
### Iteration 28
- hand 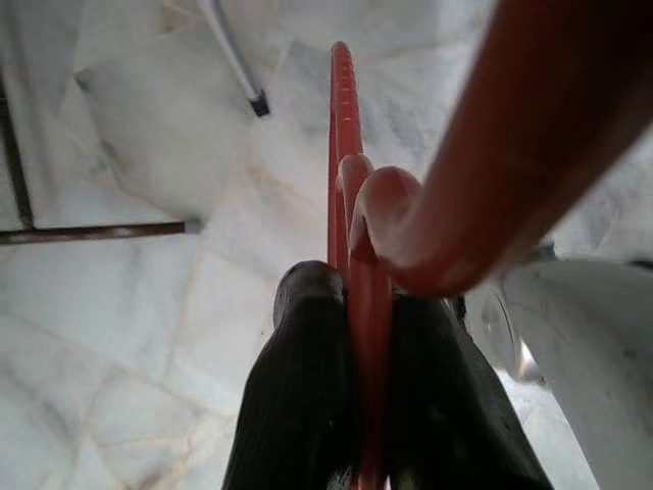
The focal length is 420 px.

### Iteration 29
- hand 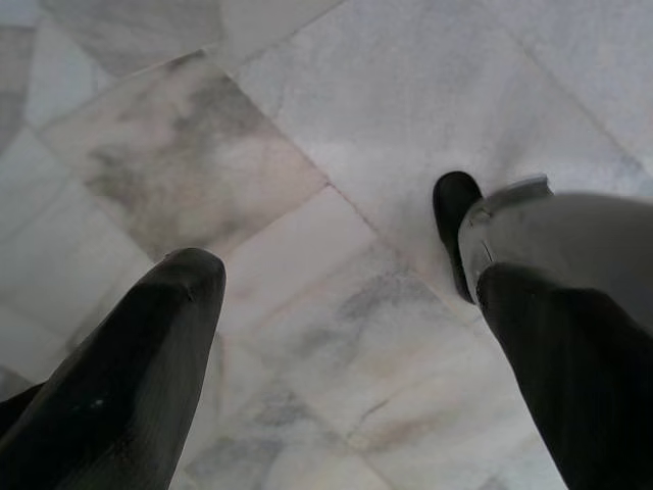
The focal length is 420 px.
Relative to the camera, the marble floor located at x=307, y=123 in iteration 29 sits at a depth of 61.6 cm.
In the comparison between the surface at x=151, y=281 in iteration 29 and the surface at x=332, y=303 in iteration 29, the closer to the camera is the surface at x=151, y=281 in iteration 29.
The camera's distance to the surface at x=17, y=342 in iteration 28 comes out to 79.5 cm.
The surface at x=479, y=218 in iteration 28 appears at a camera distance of 6.4 cm.
